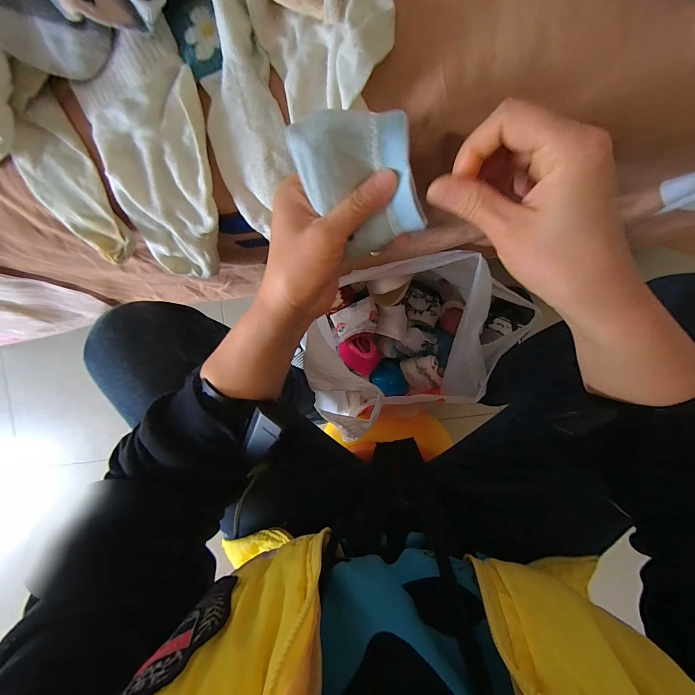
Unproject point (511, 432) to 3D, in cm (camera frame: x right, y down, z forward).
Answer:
(18.8, 9.8, 35.7)

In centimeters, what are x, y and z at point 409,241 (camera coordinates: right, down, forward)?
(7.5, -12.8, 37.4)

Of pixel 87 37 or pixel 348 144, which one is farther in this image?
pixel 87 37

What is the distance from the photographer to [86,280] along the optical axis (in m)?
0.39

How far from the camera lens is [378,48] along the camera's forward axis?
0.638 ft

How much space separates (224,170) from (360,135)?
12.5 cm

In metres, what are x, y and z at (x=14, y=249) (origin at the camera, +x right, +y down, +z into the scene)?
(-0.315, -0.093, 0.294)

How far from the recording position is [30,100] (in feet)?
0.73

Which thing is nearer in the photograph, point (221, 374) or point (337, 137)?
point (337, 137)

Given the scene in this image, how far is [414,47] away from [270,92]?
10.2 centimetres

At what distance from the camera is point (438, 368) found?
2.062 ft

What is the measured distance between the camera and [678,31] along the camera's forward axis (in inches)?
7.93

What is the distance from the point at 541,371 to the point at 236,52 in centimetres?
39.5

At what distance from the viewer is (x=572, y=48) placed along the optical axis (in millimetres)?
205

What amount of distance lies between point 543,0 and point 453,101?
71mm

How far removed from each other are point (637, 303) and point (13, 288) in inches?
22.91

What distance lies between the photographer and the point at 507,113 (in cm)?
16.1

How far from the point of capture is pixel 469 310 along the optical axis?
44.2cm

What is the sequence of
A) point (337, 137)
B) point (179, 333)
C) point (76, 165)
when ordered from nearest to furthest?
point (337, 137), point (76, 165), point (179, 333)

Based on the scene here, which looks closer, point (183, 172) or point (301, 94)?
point (301, 94)

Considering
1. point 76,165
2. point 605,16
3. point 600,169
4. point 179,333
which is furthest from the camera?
point 179,333

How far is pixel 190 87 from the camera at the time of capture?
0.22 metres

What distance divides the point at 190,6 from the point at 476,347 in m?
0.46
